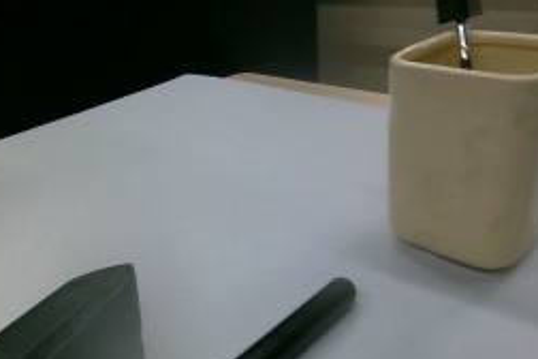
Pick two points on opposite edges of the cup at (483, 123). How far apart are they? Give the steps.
Real span ≈ 13.2 cm
Endpoints: (474, 265), (490, 33)
Apparent span = √((490 - 474)² + (265 - 33)²) = 233 px
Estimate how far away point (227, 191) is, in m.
0.361
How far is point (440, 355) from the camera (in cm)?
21.3
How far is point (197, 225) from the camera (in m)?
0.324
